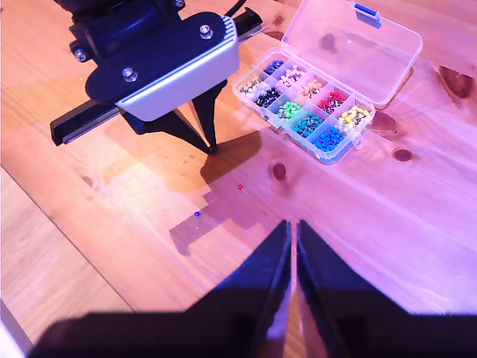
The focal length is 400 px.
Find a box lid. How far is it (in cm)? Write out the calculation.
Location: (343, 37)
Endpoints: (296, 14), (408, 76)
Size in pixels = √((408 − 296)² + (76 − 14)²) = 128 px
Actual size ≈ 12.4 cm
Distance = focal length × actual size / size in pixels = 400 × 12.4 / 128 = 38.8 cm
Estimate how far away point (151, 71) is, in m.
0.19
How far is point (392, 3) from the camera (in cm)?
41.7
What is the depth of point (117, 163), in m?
0.37
